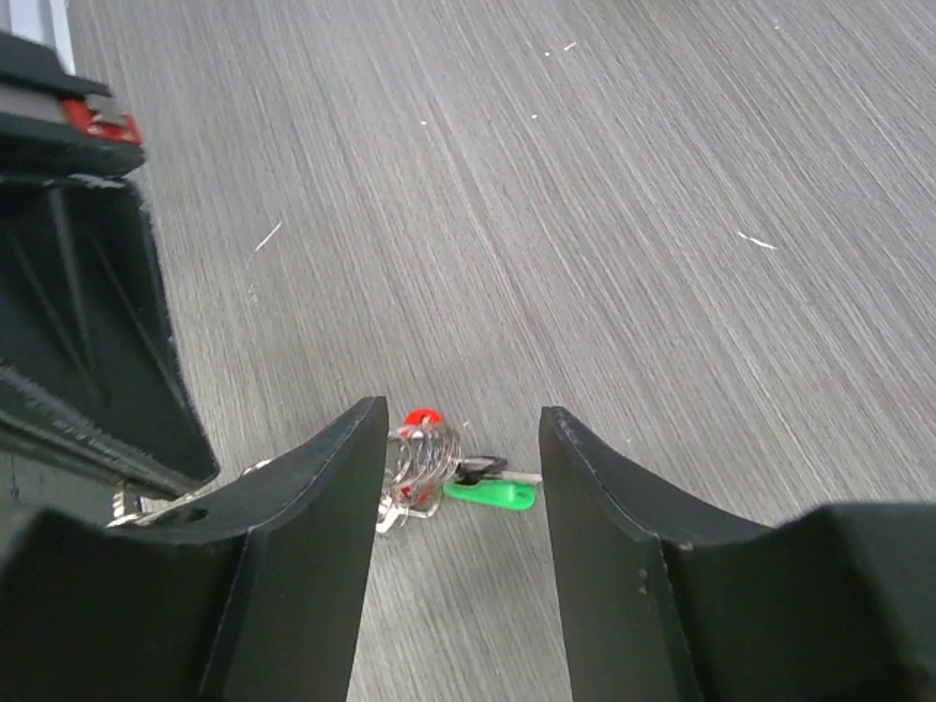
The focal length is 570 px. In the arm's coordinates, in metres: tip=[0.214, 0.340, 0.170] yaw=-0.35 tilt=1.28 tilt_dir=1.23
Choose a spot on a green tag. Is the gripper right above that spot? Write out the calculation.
Green tag: at (495, 493)
Spot straight below the gripper: (472, 502)
Offset right in the image ≈ 0.011 m
Offset up in the image ≈ 0.004 m
Image right, in the arm's axes = (cos(yaw), sin(yaw)) = (cos(-0.35), sin(-0.35)) = (0.939, -0.343)
Image up, in the arm's axes = (-sin(yaw), cos(yaw)) = (0.343, 0.939)
Move = offset right × image right + offset up × image up = 0.011 × (0.939, -0.343) + 0.004 × (0.343, 0.939) = (0.012, 0.000) m
Goal = tip + move = (0.214, 0.340) + (0.012, 0.000) = (0.226, 0.340) m
Length of the move = √(0.012² + 0.000²) = 0.012 m
Lined up (within 0.02 m)? 0.012 < 0.02, so yes
